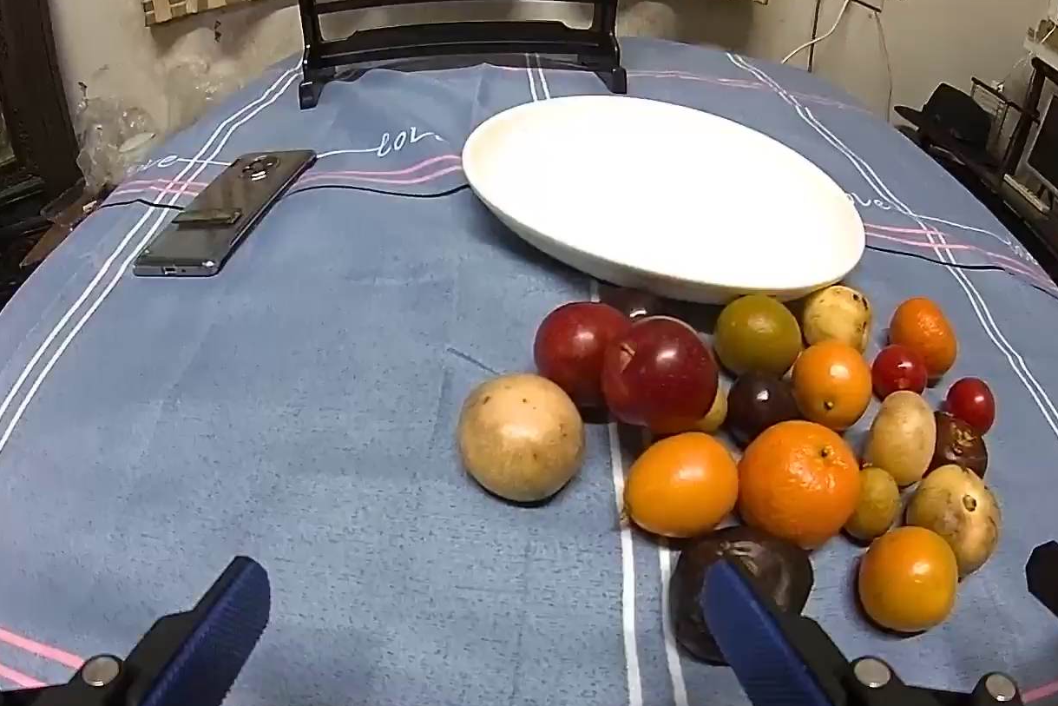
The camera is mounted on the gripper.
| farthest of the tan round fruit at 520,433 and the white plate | the white plate |
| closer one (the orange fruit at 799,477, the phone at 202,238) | the orange fruit |
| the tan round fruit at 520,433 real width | 42 mm |
